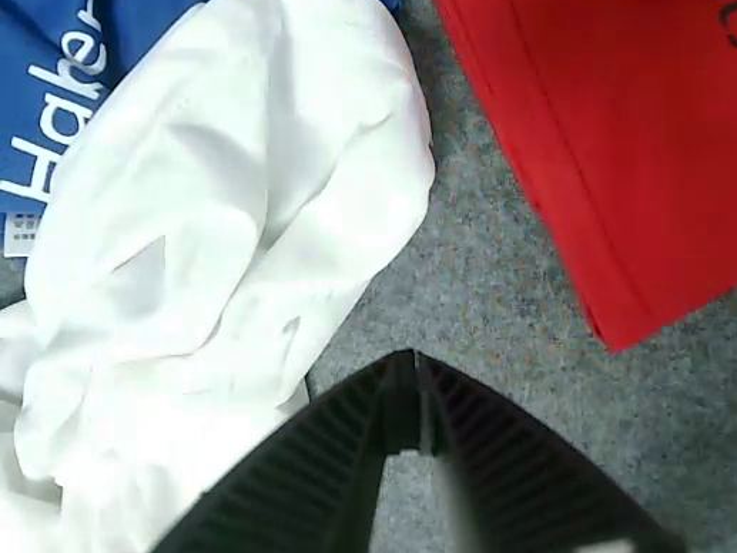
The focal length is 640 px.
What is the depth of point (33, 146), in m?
0.188
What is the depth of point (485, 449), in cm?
10.1
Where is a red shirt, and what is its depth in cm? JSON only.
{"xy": [692, 80], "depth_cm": 19.9}
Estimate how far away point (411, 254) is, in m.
0.233
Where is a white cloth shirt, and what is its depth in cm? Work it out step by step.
Location: (248, 178)
Opposite edges: (51, 201), (301, 378)
Apparent size = sqrt((301 - 51)^2 + (378 - 201)^2) = 306 px
Actual size ≈ 9.2 cm
Depth = focal length * actual size / apparent size = 640 * 9.2 / 306 = 19.2 cm
